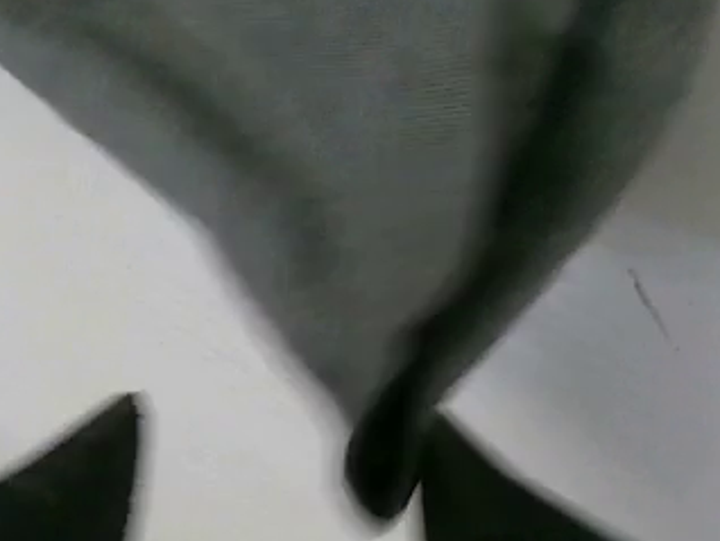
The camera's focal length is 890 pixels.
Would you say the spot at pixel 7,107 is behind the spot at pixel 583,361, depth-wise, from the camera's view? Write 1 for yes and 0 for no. 1
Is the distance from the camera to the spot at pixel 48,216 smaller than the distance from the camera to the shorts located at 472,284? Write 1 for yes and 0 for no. 0
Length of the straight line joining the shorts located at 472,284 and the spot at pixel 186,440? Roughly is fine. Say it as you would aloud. Twelve centimetres.
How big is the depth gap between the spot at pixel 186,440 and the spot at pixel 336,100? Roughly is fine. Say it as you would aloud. Seven centimetres.
